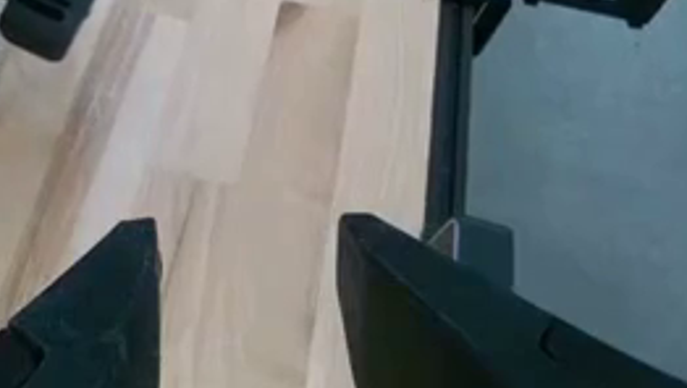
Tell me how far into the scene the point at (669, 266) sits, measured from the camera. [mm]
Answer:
1527 mm.
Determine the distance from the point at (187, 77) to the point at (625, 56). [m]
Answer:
1.450 m.
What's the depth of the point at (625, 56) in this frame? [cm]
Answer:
174.9 cm.
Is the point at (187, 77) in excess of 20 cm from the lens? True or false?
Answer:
True.
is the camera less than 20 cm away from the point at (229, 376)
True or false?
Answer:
False.
